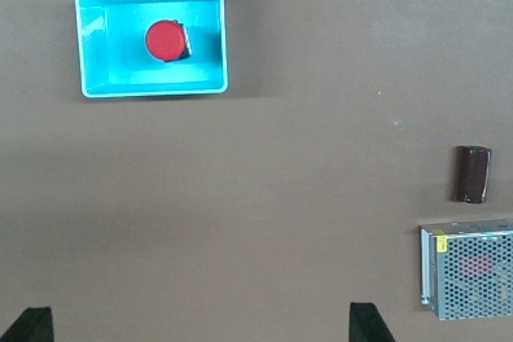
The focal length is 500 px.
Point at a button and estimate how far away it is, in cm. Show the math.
Position in the image: (165, 40)
Endpoints: (162, 20), (169, 60)
Span in the image = √((169 - 162)² + (60 - 20)²) = 41 px
True span ≈ 3.9 cm
Distance from the camera = focal length × true span / span in the image = 500 × 3.9 / 41 = 47.6 cm
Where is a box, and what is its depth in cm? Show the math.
Position in the image: (109, 58)
Endpoints: (79, 43), (224, 36)
Span in the image = √((224 - 79)² + (43 - 36)²) = 145 px
True span ≈ 15.4 cm
Distance from the camera = focal length × true span / span in the image = 500 × 15.4 / 145 = 53.1 cm
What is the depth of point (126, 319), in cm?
59.7
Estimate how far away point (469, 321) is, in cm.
59.2
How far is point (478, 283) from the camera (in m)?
0.55
